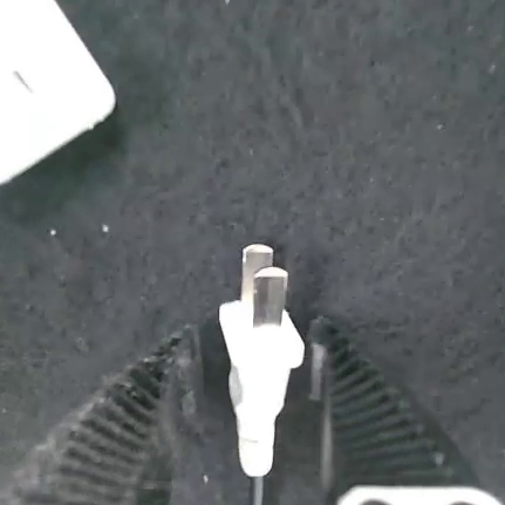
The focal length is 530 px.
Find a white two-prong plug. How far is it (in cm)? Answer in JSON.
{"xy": [261, 339], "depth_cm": 10.9}
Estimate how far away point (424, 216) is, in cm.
11.6
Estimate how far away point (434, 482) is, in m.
0.083
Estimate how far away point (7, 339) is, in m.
0.124
